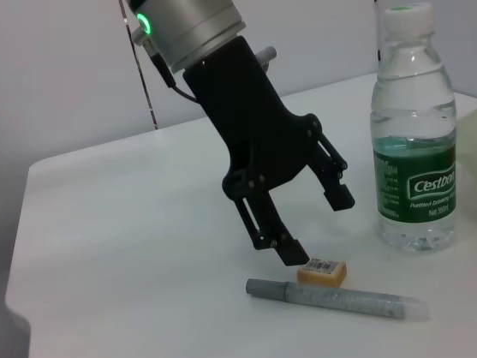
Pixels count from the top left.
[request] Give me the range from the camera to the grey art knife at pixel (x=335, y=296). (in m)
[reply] 0.365m
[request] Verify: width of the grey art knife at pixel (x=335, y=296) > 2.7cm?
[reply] nope
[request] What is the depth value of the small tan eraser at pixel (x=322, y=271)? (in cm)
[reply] 38.9cm
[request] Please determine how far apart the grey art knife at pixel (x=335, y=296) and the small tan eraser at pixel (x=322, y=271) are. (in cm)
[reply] 2.9cm
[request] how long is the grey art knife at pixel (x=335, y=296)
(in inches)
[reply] 5.2in
